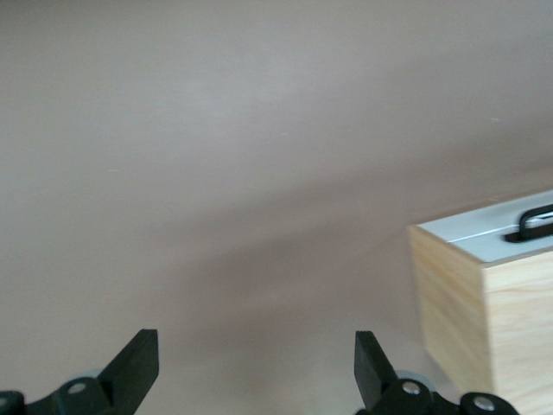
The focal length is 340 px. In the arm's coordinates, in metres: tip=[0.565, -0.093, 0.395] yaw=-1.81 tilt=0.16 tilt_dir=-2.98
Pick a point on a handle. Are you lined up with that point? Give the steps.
Handle: pixel (527, 233)
Going straight down, the gripper lands at: (257, 191)
Error right in the picture ~ 0.355 m
Error up in the picture ~ -0.038 m
Picture right, in the arm's axes = (cos(yaw), sin(yaw)) = (cos(-1.81), sin(-1.81)) = (-0.237, -0.972)
Picture up, in the arm's axes = (-sin(yaw), cos(yaw)) = (0.972, -0.237)
Move = error right * picture right + error up * picture up = 0.355 * (-0.237, -0.972) + (-0.038) * (0.972, -0.237) = (-0.121, -0.336) m
New position = tip + move = (0.565, -0.093) + (-0.121, -0.336) = (0.444, -0.429) m
Distance to move = sqrt((-0.121)**2 + (-0.336)**2) = 0.357 m
Lined up (within 0.02 m)? 0.357 >= 0.02, so no
